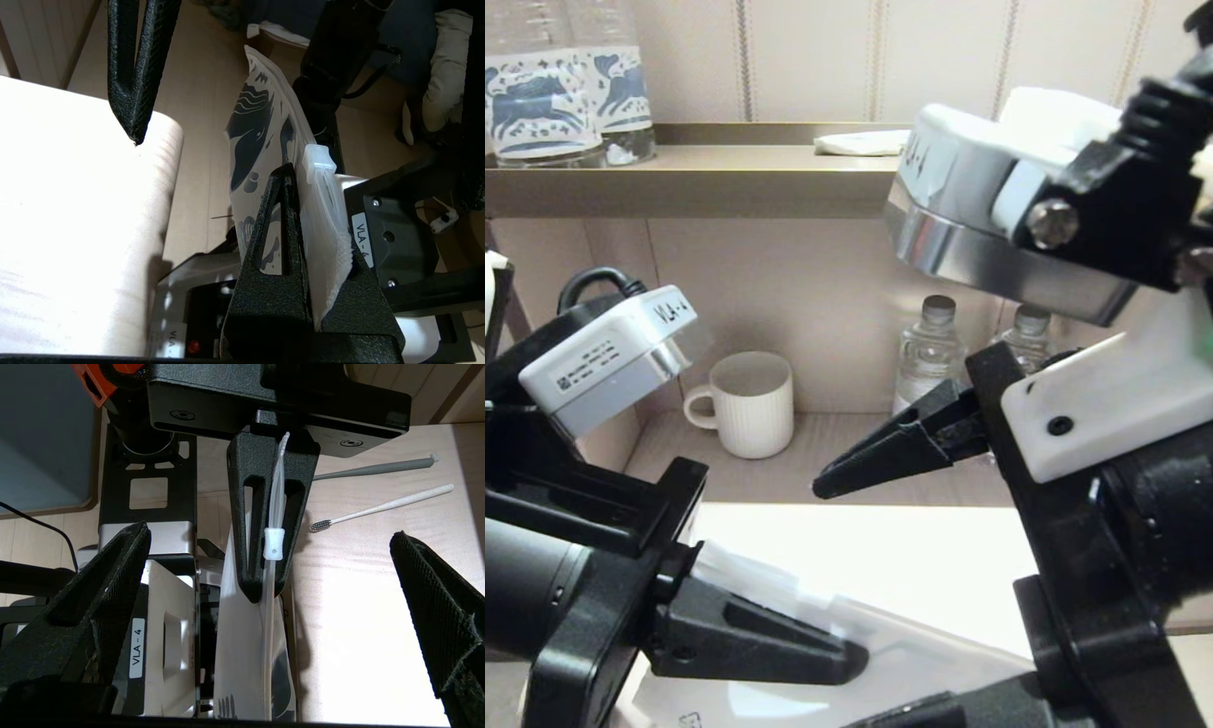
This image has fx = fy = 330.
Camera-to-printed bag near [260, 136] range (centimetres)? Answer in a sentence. Seen from the camera, the printed bag near [260, 136] lies at a depth of 15.9 centimeters.
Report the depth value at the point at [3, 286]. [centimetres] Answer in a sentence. The camera is separated from the point at [3, 286] by 28.3 centimeters.
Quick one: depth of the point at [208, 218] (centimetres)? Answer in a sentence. Along the camera's viewing axis, the point at [208, 218] is 121.5 centimeters out.
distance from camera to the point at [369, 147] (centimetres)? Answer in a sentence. Along the camera's viewing axis, the point at [369, 147] is 167.9 centimeters out.
